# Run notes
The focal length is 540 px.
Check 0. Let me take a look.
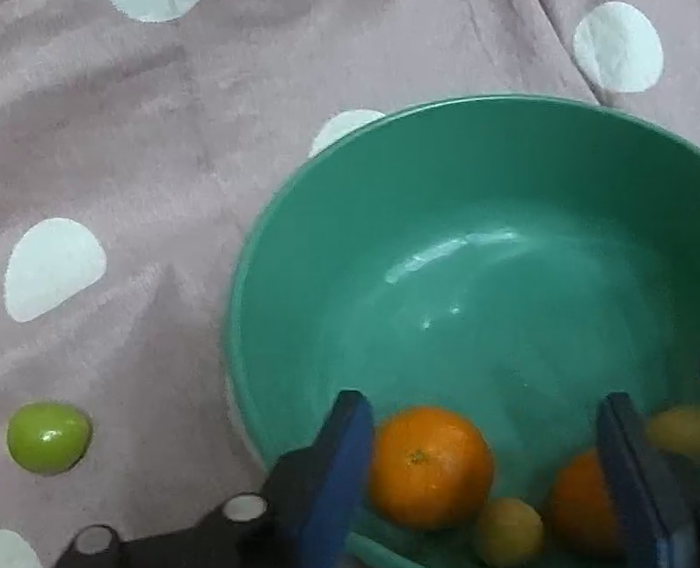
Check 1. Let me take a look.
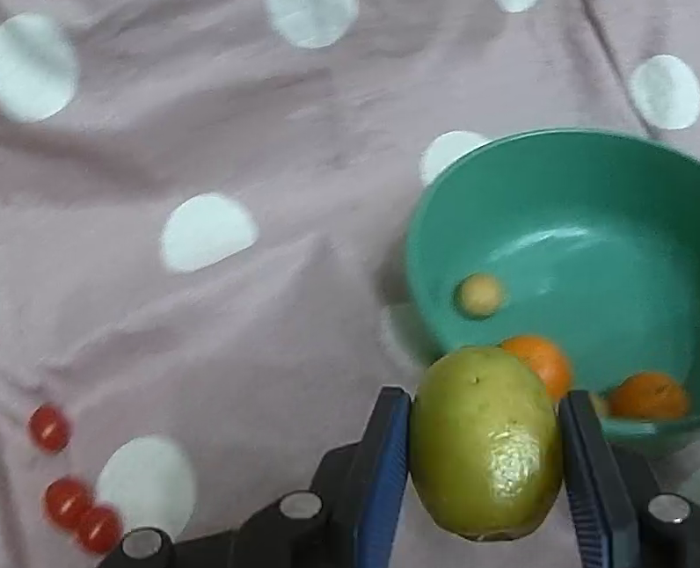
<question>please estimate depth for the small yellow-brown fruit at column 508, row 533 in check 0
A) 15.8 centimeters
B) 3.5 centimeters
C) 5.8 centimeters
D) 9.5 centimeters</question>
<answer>A) 15.8 centimeters</answer>
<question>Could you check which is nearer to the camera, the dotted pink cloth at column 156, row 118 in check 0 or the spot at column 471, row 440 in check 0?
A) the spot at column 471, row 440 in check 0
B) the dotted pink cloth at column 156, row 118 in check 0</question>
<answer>A) the spot at column 471, row 440 in check 0</answer>
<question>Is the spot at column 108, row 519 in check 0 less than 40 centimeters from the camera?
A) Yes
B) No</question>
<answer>A) Yes</answer>
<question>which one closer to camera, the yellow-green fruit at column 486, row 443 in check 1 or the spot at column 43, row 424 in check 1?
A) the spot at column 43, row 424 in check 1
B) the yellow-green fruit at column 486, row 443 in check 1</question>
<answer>B) the yellow-green fruit at column 486, row 443 in check 1</answer>
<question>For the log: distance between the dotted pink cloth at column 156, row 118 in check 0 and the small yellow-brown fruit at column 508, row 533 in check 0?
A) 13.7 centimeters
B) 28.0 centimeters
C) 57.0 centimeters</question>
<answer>B) 28.0 centimeters</answer>
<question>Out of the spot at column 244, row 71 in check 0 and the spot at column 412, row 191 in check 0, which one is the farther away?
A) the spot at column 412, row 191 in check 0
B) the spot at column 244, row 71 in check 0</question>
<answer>B) the spot at column 244, row 71 in check 0</answer>
